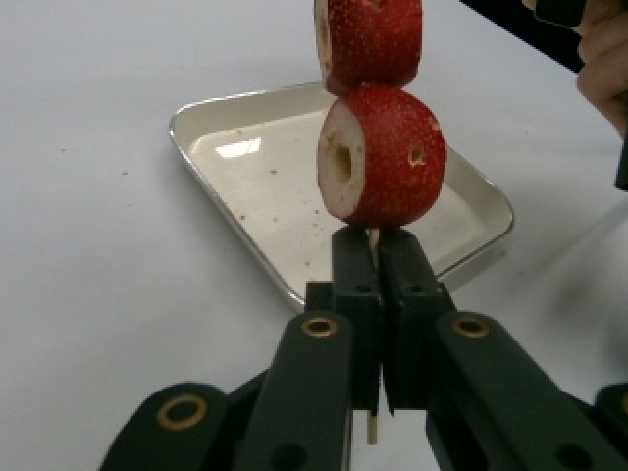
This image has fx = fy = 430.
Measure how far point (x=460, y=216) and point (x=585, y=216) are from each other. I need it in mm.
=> About 105mm
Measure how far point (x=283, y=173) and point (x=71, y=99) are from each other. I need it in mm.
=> About 126mm
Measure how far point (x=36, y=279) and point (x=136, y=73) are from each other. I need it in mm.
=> About 159mm
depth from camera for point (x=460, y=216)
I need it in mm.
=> About 244mm
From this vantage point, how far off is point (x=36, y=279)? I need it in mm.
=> About 164mm
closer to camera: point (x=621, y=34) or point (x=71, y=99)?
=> Point (x=621, y=34)
